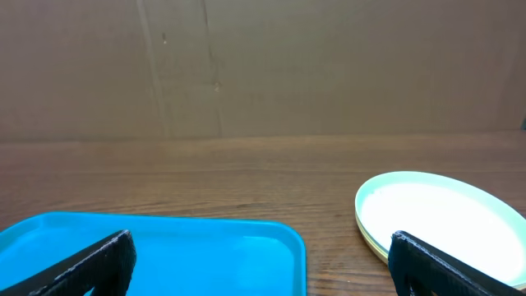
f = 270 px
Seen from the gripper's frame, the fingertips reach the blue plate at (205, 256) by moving seven centimetres to the left, eighteen centimetres down and sixteen centimetres forward.
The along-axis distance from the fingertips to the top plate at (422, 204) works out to twenty-three centimetres.
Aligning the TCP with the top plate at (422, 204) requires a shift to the right.
